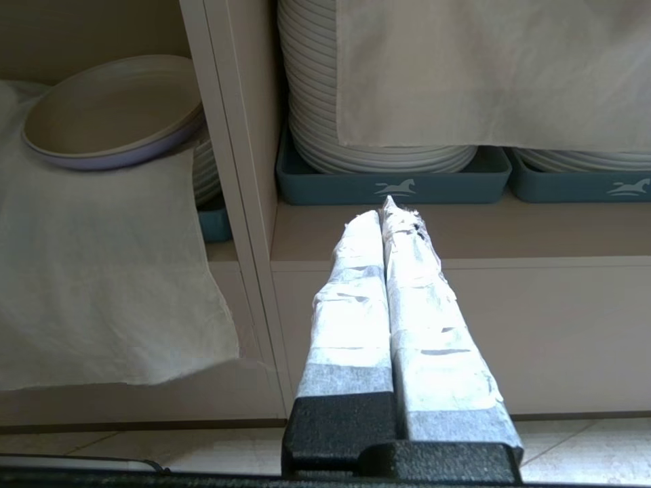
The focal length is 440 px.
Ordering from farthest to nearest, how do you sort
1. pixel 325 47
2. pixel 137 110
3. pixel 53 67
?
1. pixel 53 67
2. pixel 137 110
3. pixel 325 47

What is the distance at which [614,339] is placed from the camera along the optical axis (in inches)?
20.53

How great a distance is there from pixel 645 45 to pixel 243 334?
0.488 meters

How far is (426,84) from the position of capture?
1.291 feet

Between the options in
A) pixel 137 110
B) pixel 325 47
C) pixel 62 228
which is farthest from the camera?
pixel 137 110

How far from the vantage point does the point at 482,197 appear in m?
0.475

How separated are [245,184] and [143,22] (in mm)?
393

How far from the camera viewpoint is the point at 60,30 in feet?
2.036

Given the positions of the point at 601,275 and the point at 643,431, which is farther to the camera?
the point at 643,431

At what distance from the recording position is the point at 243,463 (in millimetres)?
668

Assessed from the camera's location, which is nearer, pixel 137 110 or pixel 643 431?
pixel 137 110

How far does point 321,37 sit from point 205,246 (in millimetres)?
223

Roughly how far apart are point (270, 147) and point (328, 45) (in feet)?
0.362

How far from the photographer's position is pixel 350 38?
0.375 metres

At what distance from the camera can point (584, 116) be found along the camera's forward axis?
1.336 feet

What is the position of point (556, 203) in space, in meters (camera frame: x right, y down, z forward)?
(0.260, -0.045, 0.478)

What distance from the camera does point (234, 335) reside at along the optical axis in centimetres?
49.4

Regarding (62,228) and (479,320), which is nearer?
(62,228)

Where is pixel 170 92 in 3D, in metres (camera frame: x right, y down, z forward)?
(-0.176, -0.173, 0.507)

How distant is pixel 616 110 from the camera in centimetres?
40.1

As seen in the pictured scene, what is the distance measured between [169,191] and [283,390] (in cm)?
32.8

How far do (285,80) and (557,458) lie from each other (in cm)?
66.3

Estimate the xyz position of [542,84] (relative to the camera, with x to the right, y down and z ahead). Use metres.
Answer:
(0.194, -0.143, 0.381)
